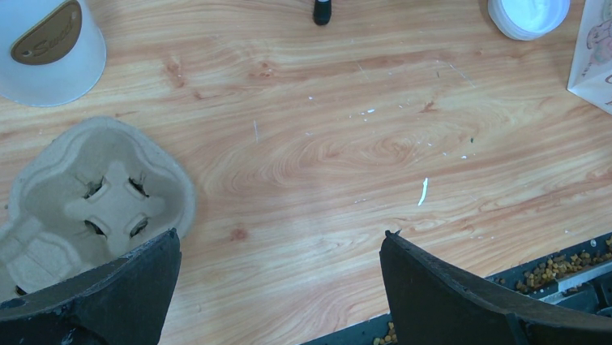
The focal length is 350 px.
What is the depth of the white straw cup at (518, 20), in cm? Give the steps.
True span ≈ 8.3 cm
Edges: (493, 20), (562, 20)
Apparent span = 562 - 493 = 69 px
Depth = focal length × true span / apparent span = 350 × 8.3 / 69 = 42.1 cm
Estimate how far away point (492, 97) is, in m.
0.431
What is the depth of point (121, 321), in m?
0.095
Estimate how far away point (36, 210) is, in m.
0.232
